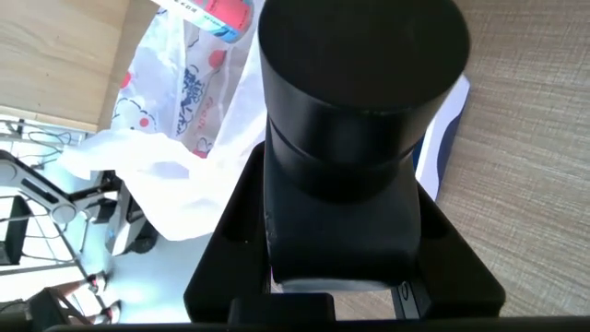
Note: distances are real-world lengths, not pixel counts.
Quick check: how far is pixel (371, 110) from pixel (167, 120)? Use a full sentence. distance from pixel (371, 110) to pixel (167, 120) is roughly 39 cm
Do you think pixel (273, 167) or pixel (88, 115) is closer to the camera? Use a full sentence. From the camera's viewpoint, the closer of pixel (273, 167) and pixel (88, 115) is pixel (273, 167).
whats closer to the camera pixel (213, 193) or pixel (211, 274)
Use a full sentence. Between pixel (213, 193) and pixel (211, 274), the lens is nearest to pixel (211, 274).
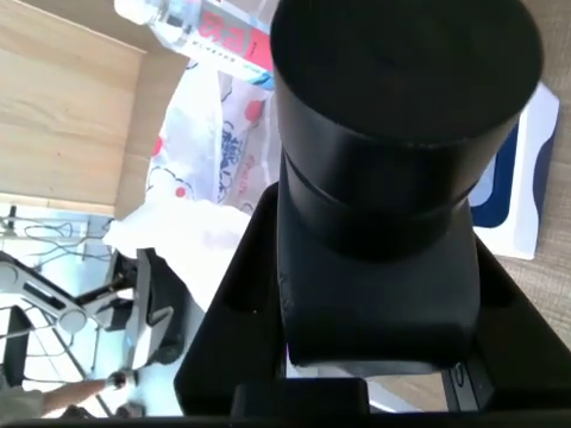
Quick check: how far is pixel (19, 340) from pixel (359, 102)? Use a full sentence. distance from pixel (19, 340) to pixel (359, 102) is roughly 290 cm
Do you think pixel (439, 288) or pixel (243, 41) is closer to the camera? Use a full sentence. From the camera's viewpoint, the closer of pixel (439, 288) and pixel (243, 41) is pixel (439, 288).
whats closer to the camera pixel (120, 172) or pixel (19, 340)
Use a full sentence. Between pixel (120, 172) and pixel (19, 340), the lens is nearest to pixel (120, 172).
